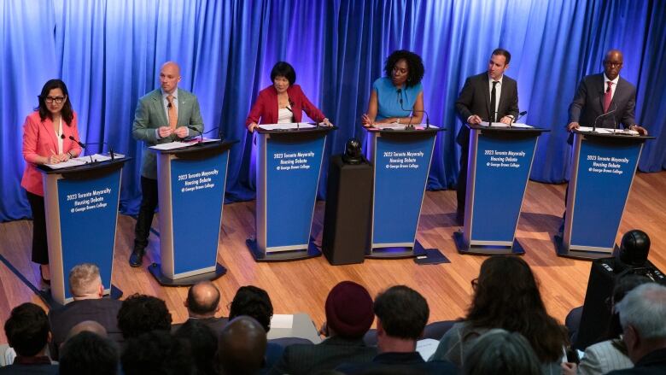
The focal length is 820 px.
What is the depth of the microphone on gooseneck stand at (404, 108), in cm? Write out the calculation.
Edge pixels: (407, 87), (404, 124)
Real size ≈ 30.6 cm
Size in pixels = √((407 − 404)² + (124 − 87)²) = 37 px
Distance from the camera = focal length × real size ÷ size in pixels = 820 × 30.6 ÷ 37 = 678.2 cm
